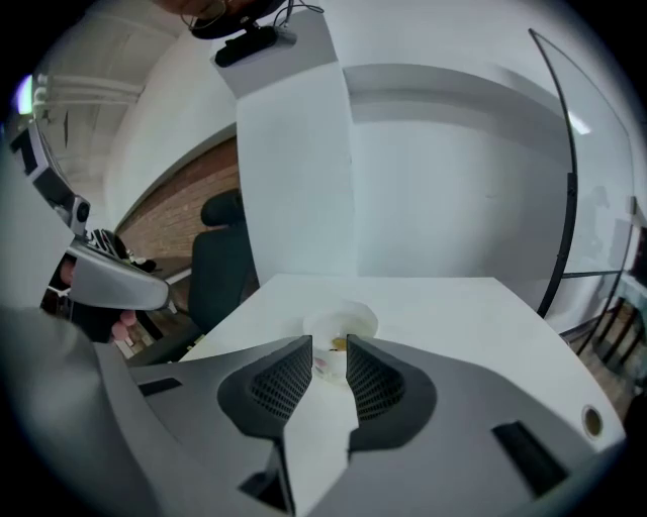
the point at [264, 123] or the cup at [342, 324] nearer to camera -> the cup at [342, 324]
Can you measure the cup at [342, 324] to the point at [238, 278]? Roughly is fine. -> 0.53 meters
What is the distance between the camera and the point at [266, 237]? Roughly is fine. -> 0.51 meters
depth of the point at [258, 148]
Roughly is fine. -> 0.41 meters
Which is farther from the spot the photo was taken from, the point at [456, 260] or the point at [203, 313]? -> the point at [203, 313]
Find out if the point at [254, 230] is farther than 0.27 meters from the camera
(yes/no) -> yes
